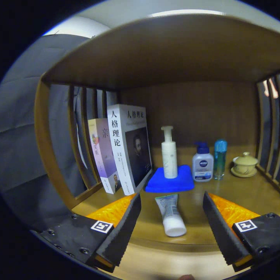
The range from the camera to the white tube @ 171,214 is 18.2 centimeters.
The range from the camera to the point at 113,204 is 11.7 centimeters.
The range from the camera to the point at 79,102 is 31.5 centimeters.
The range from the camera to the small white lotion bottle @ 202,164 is 30.6 centimeters.
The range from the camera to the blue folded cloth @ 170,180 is 33.0 centimeters.
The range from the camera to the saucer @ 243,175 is 26.6 centimeters.
